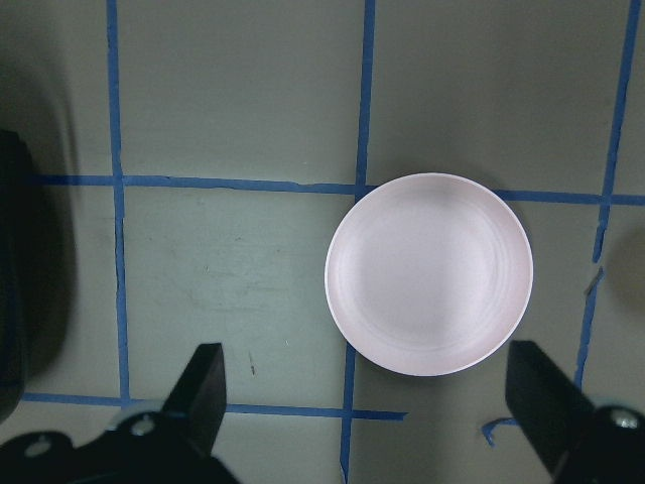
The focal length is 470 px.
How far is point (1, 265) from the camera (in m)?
0.42
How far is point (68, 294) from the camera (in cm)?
48.4
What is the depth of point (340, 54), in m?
0.44
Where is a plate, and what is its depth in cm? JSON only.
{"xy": [429, 274], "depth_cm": 47.0}
